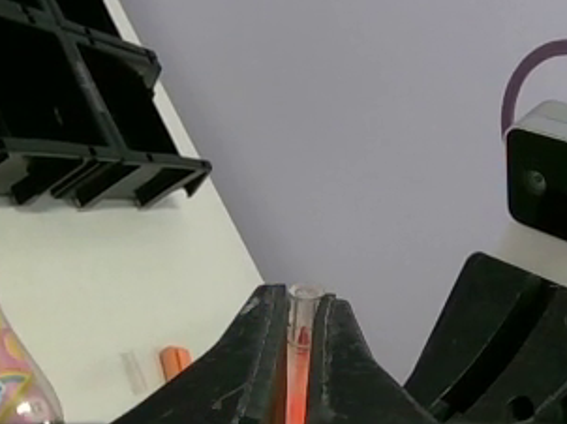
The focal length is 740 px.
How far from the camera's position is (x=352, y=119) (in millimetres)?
857

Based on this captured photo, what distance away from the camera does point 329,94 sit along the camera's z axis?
34.10 inches

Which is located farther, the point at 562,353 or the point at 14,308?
the point at 14,308

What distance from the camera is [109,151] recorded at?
0.552 metres

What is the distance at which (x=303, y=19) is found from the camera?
87.3 cm

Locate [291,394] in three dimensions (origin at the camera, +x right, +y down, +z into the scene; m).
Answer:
(0.002, 0.030, 0.120)

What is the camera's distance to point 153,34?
0.944m

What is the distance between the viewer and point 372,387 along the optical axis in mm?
92

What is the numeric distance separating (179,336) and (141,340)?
5.2cm

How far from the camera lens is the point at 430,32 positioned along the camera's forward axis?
0.821 meters

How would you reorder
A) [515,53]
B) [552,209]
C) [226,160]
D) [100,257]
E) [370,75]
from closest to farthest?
[552,209], [100,257], [515,53], [370,75], [226,160]

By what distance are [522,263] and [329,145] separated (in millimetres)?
628

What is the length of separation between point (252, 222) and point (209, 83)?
17.9 cm

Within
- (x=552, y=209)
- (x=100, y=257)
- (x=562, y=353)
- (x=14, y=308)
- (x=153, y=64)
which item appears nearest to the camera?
(x=562, y=353)

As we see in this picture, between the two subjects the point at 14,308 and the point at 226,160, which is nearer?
the point at 14,308

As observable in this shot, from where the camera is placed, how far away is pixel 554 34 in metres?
0.772

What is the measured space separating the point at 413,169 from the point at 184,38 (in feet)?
1.087

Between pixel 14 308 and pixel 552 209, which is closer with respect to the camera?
pixel 552 209

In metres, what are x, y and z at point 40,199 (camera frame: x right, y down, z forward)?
(-0.188, -0.009, 0.585)

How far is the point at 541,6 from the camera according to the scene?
0.775 m

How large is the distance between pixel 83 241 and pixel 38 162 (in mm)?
121

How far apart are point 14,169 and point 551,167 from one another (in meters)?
0.367

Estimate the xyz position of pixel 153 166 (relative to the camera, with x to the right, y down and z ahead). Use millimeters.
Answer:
(-105, -37, 607)
